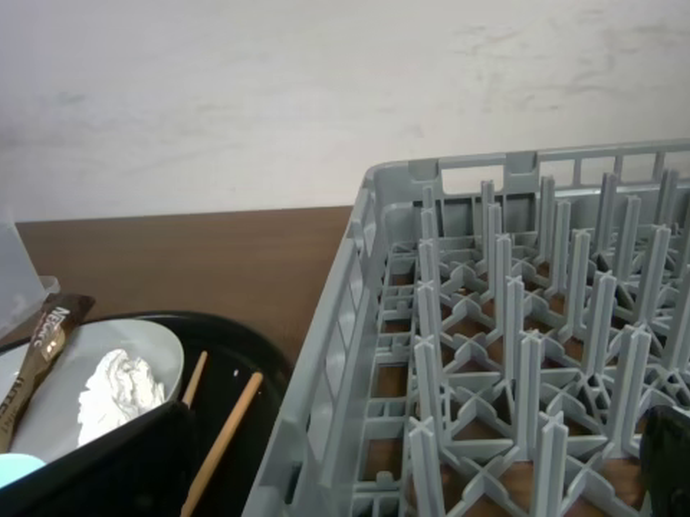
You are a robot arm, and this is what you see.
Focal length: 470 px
Can you tell how far the white plate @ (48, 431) is from the camera? (Unit: mm) -> 329 mm
Should the end effector go left or right so it's aligned with the white plate? -> left
In the gripper frame, how far must I translate up or down so I'm aligned with the white plate? (Unit: mm) -> down 178 mm
